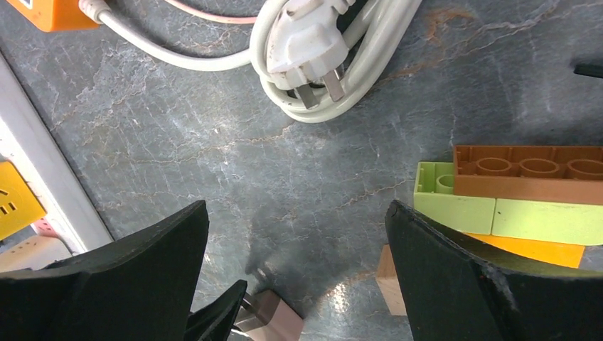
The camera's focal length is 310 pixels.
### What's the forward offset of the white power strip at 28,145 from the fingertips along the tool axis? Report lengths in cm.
10.3

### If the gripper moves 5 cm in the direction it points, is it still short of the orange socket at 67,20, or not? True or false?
true

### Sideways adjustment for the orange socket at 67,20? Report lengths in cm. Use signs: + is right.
-13.4

